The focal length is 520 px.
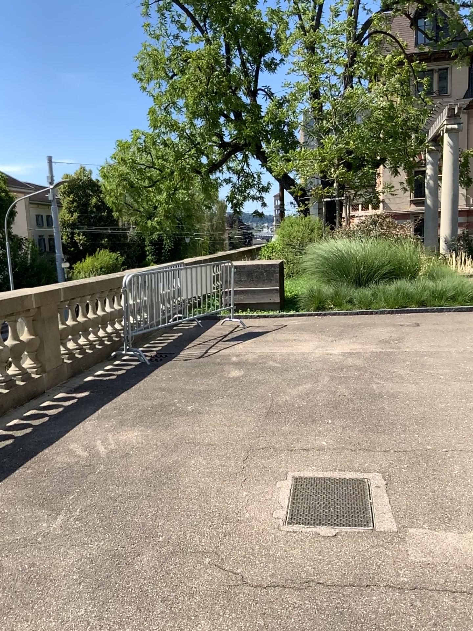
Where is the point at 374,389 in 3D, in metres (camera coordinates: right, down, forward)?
(1.29, 0.75, 4.86)

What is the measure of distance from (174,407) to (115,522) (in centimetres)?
199

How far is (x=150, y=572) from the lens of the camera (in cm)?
241

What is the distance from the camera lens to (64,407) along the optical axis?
16.3 ft

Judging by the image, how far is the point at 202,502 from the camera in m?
3.00

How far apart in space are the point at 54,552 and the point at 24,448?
5.03ft

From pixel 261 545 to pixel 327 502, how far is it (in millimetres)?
515

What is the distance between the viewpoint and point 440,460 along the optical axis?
10.7 feet

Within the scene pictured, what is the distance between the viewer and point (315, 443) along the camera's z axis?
3.70 m

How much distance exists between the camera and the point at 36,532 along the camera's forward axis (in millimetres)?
2828

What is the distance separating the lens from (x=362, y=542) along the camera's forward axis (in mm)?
2510

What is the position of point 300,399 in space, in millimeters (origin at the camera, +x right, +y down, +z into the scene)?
(592, 825, 4766)

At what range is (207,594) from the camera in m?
2.22

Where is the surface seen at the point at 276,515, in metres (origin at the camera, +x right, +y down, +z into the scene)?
(0.22, 1.10, 2.80)

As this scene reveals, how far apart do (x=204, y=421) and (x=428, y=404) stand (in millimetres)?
1857

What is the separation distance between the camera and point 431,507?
275cm

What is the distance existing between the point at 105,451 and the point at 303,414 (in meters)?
1.60
